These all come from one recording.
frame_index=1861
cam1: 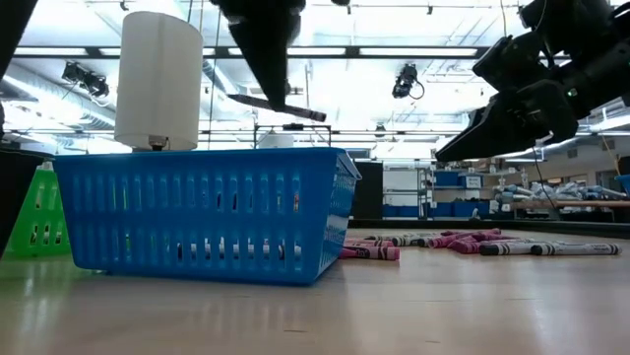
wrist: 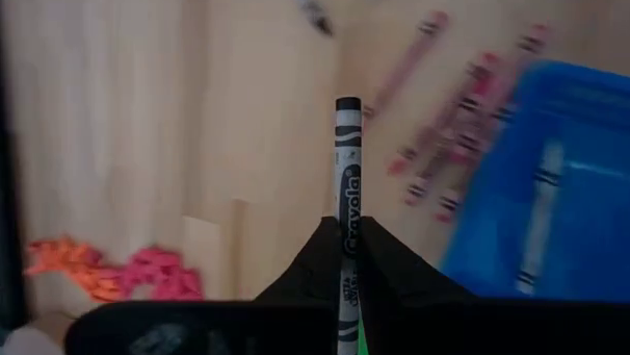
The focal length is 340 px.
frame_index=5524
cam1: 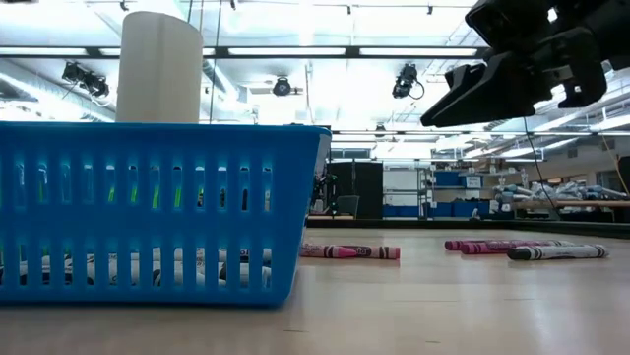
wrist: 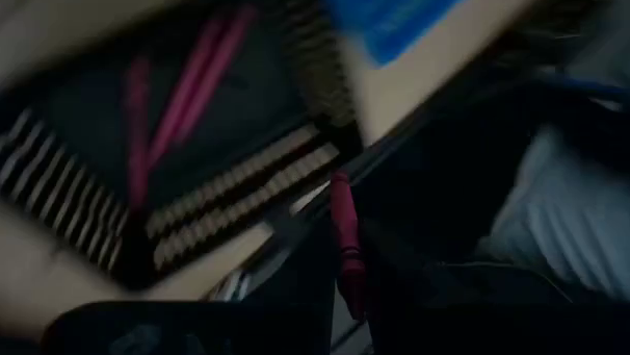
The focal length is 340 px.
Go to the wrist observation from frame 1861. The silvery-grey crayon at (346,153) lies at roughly 10 cm from the camera.
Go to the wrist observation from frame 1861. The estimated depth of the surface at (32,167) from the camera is 37 cm.
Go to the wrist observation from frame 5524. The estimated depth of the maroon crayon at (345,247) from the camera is 9 cm.
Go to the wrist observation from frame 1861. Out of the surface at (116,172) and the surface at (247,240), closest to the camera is the surface at (247,240).
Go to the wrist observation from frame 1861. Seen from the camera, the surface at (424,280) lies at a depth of 7 cm.
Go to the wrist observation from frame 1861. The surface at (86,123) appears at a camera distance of 33 cm.
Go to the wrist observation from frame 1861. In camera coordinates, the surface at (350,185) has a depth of 10 cm.
